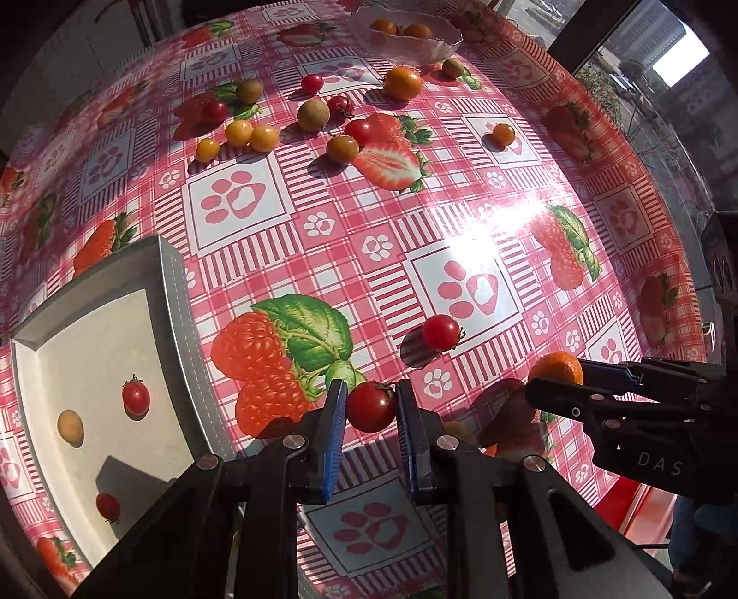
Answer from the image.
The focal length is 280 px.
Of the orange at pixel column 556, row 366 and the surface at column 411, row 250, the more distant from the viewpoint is the surface at column 411, row 250.
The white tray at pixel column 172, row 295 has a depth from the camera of 5.0 inches.
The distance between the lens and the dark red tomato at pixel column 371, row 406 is 4.5 inches.
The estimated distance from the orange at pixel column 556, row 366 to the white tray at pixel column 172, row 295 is 8.7 inches.
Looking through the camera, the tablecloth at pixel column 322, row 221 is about 7.1 inches away.
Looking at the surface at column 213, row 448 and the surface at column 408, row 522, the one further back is the surface at column 408, row 522.
